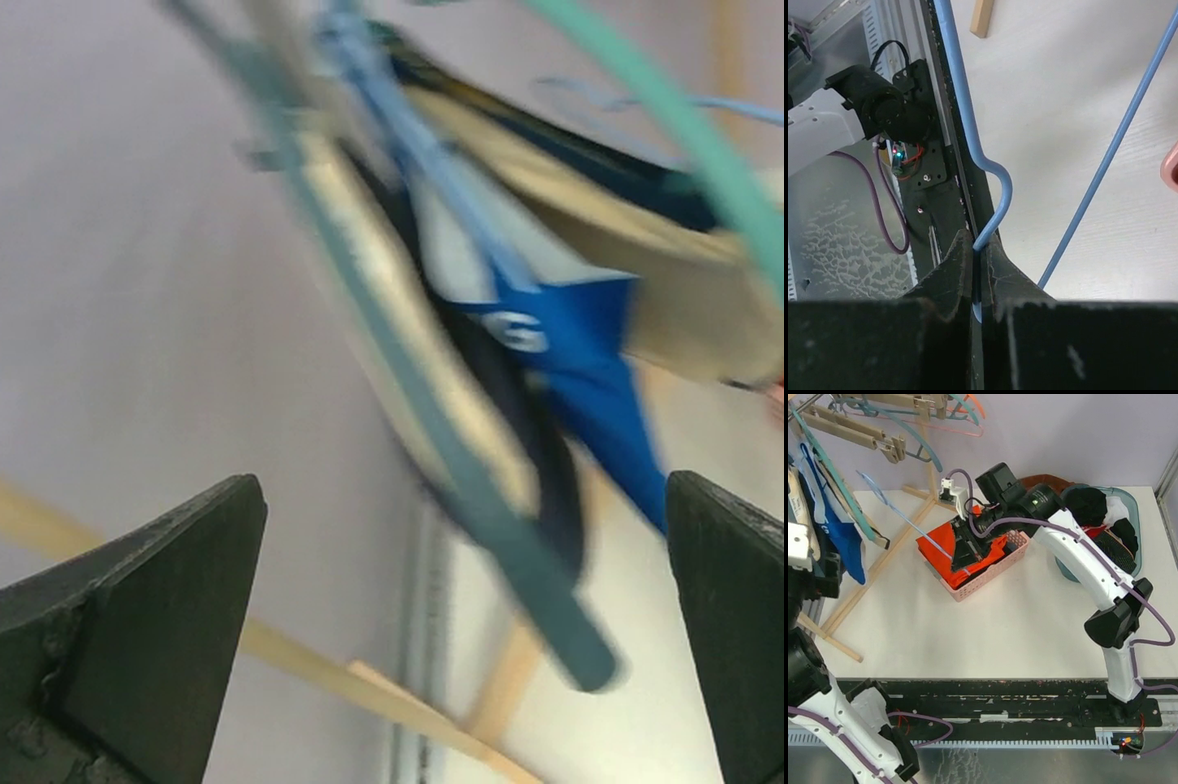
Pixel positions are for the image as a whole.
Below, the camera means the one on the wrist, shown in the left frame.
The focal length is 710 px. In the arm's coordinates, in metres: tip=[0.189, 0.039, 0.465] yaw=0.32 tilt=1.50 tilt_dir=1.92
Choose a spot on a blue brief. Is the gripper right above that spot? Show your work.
Blue brief: at (592, 352)
Where the gripper would land: (702, 765)
Error right in the image ≈ 0.023 m (measured in the arm's xy plane; from this camera angle, the point appears left of the landing spot)
Error up in the image ≈ 0.072 m
Image right, in the arm's axes = (cos(yaw), sin(yaw)) = (cos(0.32), sin(0.32)) = (0.949, 0.315)
Image up, in the arm's axes = (-sin(yaw), cos(yaw)) = (-0.315, 0.949)
Move = error right × image right + error up × image up = 0.023 × (0.949, 0.315) + 0.072 × (-0.315, 0.949) = (-0.001, 0.076) m
Goal = tip + move = (0.189, 0.039) + (-0.001, 0.076) = (0.188, 0.115) m
Length of the move = √((-0.001)² + 0.076²) = 0.076 m
Lined up (within 0.02 m)? 0.076 ≥ 0.02, so no
